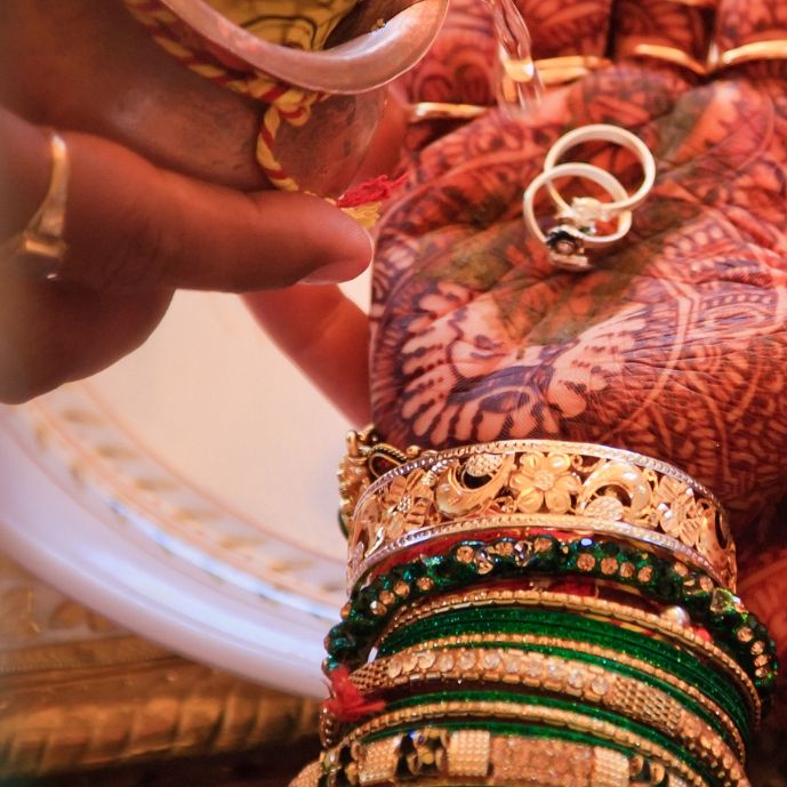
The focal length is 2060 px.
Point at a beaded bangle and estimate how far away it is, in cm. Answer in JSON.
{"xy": [548, 562], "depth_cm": 30.5}
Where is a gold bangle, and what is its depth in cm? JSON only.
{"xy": [555, 683], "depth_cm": 29.4}
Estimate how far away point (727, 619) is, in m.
0.313
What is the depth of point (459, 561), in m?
0.307
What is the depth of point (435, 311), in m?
0.360
